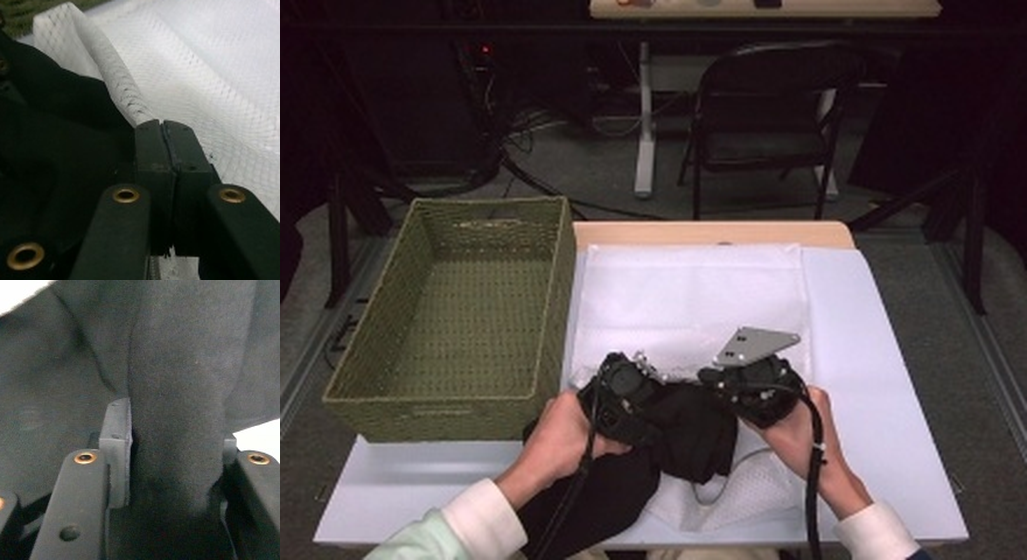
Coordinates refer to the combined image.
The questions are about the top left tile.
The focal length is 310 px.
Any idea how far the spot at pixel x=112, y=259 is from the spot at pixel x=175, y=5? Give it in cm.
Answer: 34.2 centimetres
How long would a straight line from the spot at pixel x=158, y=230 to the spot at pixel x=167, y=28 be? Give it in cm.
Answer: 28.4 centimetres
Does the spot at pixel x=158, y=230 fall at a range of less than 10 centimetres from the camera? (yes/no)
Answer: Yes
